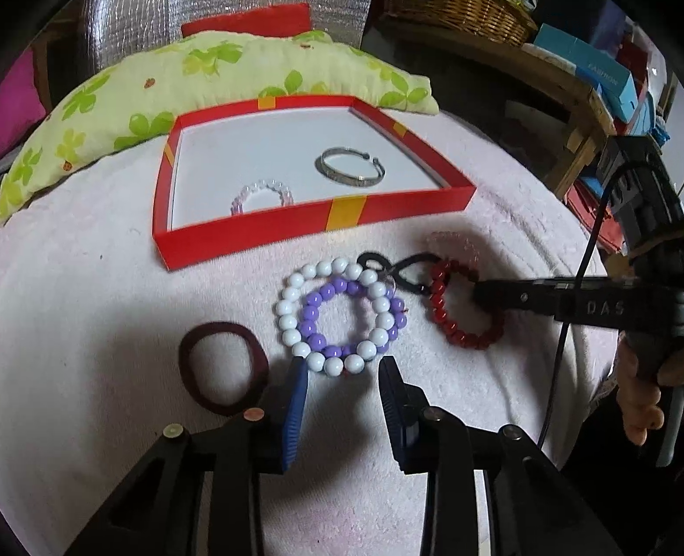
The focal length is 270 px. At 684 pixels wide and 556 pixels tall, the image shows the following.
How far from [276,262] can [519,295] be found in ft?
0.50

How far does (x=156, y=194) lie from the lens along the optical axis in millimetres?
152

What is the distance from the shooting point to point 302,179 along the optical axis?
0.726ft

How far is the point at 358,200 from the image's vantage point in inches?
6.89

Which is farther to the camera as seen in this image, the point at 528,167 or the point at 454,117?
the point at 528,167

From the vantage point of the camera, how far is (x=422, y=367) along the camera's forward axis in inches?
5.52

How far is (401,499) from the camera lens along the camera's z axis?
9.7 centimetres

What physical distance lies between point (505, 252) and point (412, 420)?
0.21m

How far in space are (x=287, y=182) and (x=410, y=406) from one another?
197mm

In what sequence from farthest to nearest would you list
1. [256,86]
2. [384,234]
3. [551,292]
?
[256,86] → [384,234] → [551,292]

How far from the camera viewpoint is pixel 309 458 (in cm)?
10.5

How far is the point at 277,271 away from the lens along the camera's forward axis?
6.48 inches

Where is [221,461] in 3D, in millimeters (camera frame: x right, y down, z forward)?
(-31, 45, 51)

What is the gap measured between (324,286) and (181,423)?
110 millimetres

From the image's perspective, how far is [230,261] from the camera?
16.4cm

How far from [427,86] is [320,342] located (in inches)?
21.91

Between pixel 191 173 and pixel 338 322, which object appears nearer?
pixel 338 322

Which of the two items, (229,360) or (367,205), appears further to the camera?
(367,205)

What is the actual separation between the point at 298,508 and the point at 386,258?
0.16 metres

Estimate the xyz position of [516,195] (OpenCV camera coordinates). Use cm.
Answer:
(25.0, -12.3, 31.5)

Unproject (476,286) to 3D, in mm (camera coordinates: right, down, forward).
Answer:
(93, 5, 169)

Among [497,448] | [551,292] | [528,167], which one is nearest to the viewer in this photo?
[497,448]

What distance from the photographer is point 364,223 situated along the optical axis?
20.1 cm
